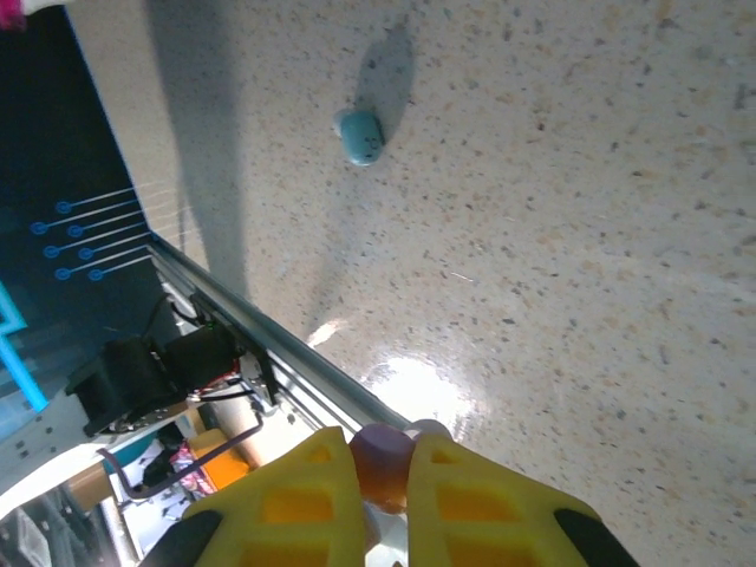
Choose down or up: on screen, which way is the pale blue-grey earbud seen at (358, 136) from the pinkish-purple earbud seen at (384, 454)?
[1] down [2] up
2
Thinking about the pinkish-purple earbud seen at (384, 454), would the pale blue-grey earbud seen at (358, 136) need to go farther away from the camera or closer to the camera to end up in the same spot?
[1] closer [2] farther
1
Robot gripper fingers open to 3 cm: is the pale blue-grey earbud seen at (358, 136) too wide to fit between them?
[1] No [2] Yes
1
